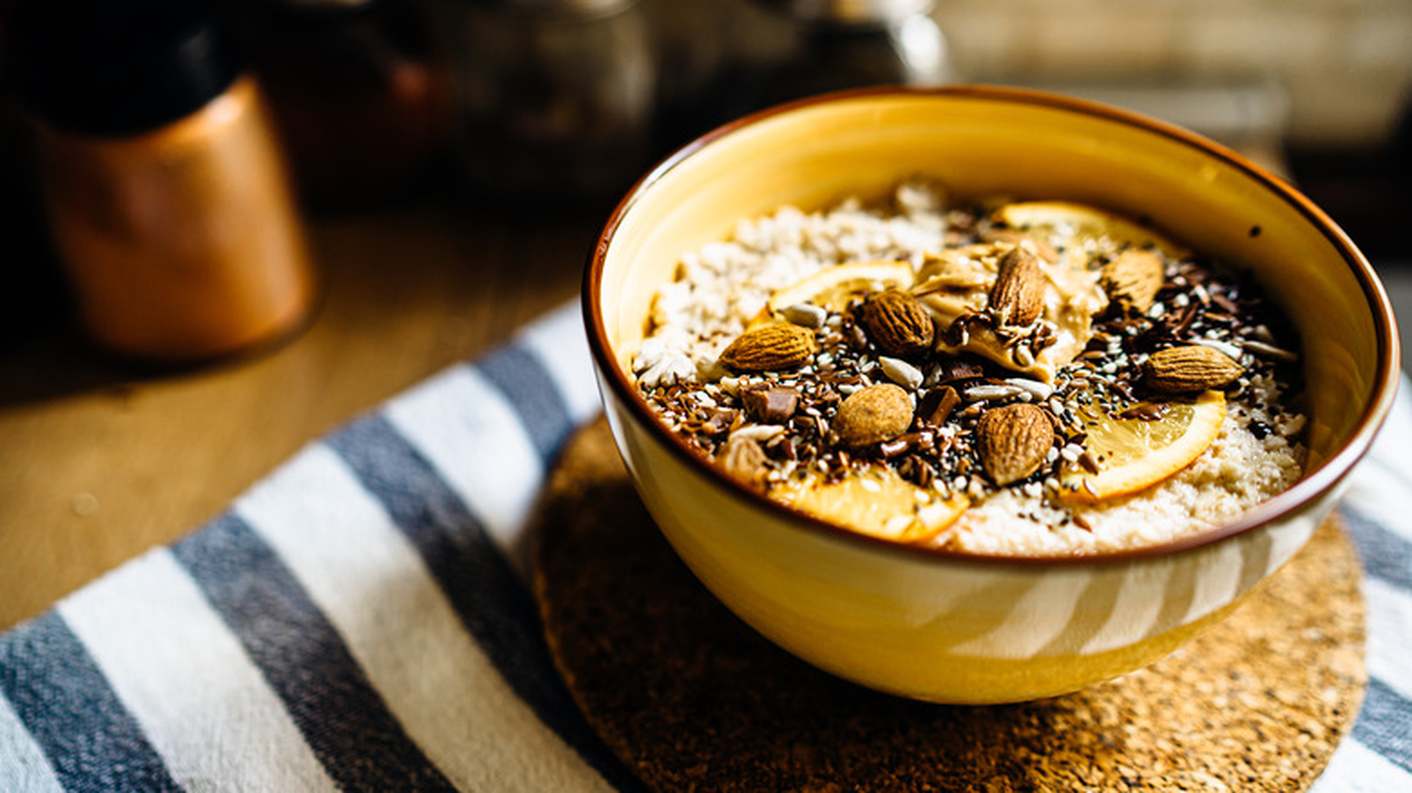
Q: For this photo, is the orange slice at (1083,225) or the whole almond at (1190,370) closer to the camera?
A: whole almond
